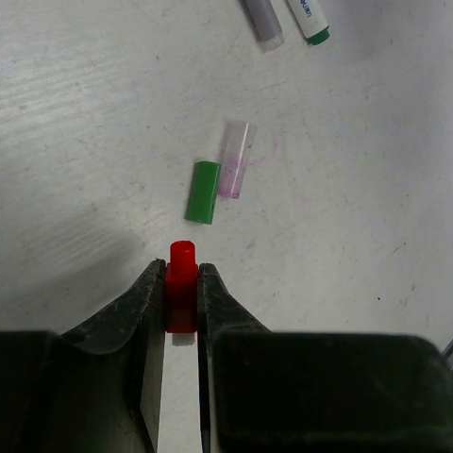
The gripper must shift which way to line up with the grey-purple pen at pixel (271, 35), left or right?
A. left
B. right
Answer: B
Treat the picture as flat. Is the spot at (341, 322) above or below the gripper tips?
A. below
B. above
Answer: A
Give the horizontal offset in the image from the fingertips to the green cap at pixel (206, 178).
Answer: 0.4 inches right.
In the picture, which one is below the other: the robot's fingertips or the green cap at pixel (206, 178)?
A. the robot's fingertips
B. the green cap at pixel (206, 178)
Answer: A
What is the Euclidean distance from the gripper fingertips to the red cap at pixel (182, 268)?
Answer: 0.4 inches.
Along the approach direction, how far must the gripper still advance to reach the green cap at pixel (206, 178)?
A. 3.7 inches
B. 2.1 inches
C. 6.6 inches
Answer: B
